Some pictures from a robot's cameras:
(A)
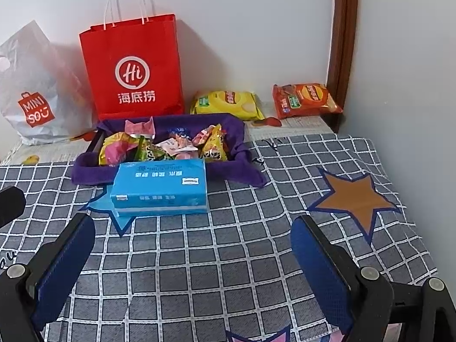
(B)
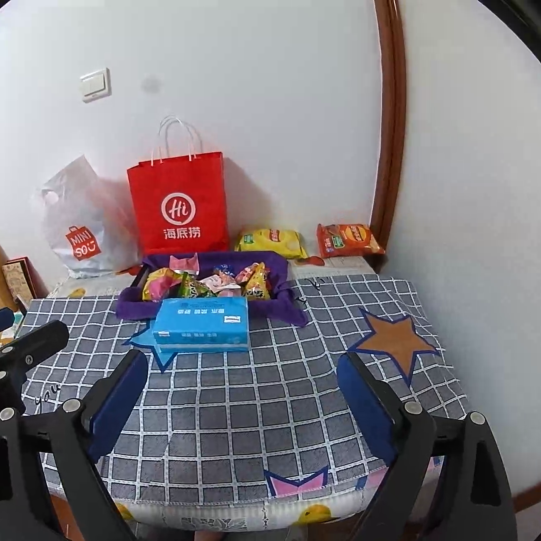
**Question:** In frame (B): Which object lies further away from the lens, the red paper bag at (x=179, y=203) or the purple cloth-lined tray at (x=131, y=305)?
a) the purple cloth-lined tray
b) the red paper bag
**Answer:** b

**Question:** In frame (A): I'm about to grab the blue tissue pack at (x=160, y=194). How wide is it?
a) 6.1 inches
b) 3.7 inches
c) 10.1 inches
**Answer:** b

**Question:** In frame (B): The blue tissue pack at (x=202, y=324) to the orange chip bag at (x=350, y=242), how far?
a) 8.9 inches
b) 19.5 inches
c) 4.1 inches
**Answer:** b

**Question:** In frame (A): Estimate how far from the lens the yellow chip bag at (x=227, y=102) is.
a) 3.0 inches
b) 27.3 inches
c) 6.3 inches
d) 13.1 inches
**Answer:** b

